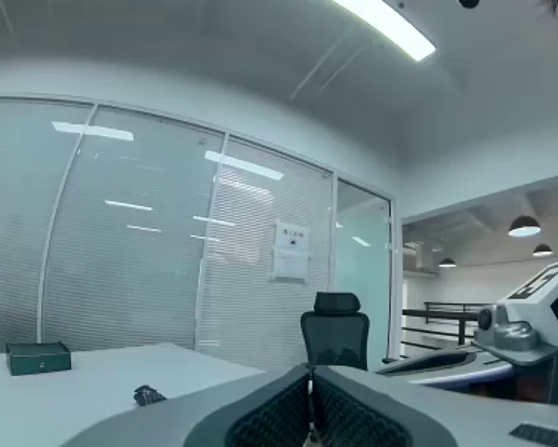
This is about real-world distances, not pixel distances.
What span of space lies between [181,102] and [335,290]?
2.091 m

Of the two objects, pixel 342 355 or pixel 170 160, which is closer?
pixel 342 355

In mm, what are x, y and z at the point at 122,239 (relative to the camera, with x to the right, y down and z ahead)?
(-1025, 73, 1333)

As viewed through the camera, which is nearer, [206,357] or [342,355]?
[206,357]

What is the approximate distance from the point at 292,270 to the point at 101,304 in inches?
54.56

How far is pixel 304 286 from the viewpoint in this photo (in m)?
1.799

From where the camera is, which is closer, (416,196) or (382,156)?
(416,196)

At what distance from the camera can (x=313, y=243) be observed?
1929 mm

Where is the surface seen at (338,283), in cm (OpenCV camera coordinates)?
(54.9, 55.5, 197.3)

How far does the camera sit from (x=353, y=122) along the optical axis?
2536 millimetres

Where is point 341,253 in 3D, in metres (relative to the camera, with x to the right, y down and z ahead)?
(0.593, 0.285, 2.063)

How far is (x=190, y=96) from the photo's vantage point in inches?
69.38

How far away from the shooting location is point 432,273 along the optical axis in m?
3.875

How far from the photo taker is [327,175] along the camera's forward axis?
2.184m

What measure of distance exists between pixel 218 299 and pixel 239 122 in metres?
1.460

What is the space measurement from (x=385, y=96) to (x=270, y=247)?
8.004ft

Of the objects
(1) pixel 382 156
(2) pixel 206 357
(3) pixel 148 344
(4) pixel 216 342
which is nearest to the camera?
(2) pixel 206 357

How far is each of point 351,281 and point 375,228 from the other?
714mm

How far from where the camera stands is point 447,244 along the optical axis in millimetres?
3690

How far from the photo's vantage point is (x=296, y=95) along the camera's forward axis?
7.332 feet

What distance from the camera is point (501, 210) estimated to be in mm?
2527

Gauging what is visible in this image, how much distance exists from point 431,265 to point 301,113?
3.781 m

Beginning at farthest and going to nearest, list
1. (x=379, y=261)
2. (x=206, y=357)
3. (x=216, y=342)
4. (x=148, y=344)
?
(x=379, y=261) > (x=216, y=342) > (x=148, y=344) > (x=206, y=357)
